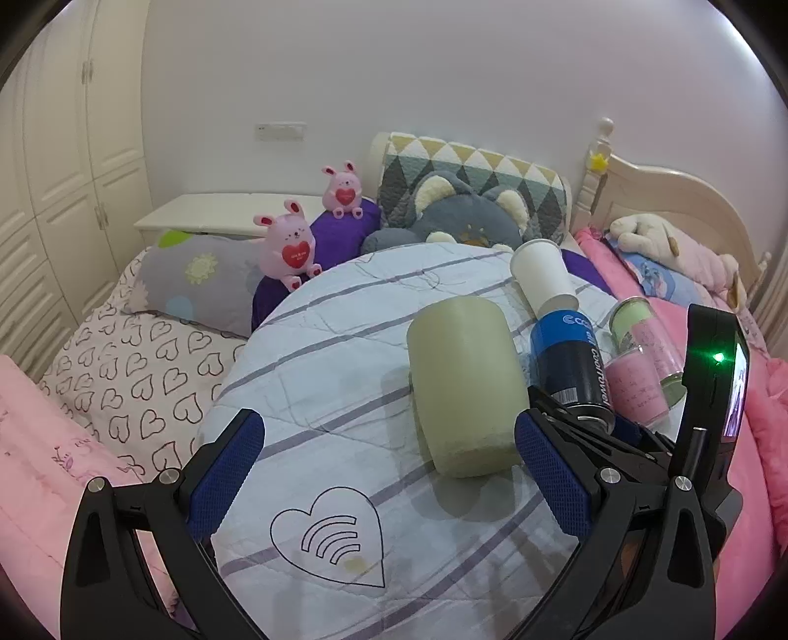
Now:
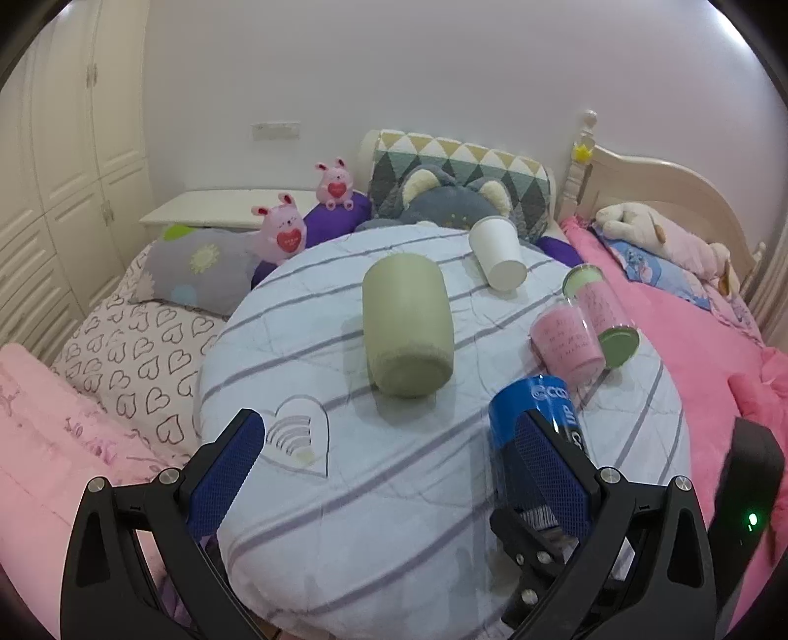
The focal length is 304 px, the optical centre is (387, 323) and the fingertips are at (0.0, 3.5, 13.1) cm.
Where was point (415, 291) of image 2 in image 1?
[482, 349]
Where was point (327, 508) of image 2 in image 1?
[389, 621]
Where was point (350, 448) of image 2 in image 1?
[408, 550]
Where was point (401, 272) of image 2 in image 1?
[462, 324]
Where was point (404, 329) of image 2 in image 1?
[473, 400]
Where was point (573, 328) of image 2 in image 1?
[645, 379]
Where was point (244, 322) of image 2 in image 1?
[254, 375]
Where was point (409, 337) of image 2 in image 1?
[479, 411]
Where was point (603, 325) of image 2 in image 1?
[663, 371]
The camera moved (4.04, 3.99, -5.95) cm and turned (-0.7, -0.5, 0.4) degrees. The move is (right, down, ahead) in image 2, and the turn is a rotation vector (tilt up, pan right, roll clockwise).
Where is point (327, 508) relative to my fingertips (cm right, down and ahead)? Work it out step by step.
Match in image 1: (389, 621)
Lens distortion: too large to triangulate
Depth by eye ≈ 16.2 cm
Right of the camera ≈ -3.8 cm
Down from the camera ≈ 11.6 cm
Offset = (right, down, depth) - fingertips = (-3.8, 11.6, 16.2) - (0.0, 3.5, 13.1) = (-3.8, 8.1, 3.1) cm
Between the fingers? no
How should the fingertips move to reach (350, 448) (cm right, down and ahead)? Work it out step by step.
Match in image 1: (408, 550)
Lens distortion: too large to triangulate
Depth by eye ≈ 19.7 cm
Right of the camera ≈ -2.6 cm
Down from the camera ≈ 8.6 cm
Offset = (right, down, depth) - fingertips = (-2.6, 8.6, 19.7) - (0.0, 3.5, 13.1) = (-2.6, 5.1, 6.6) cm
Between the fingers? no
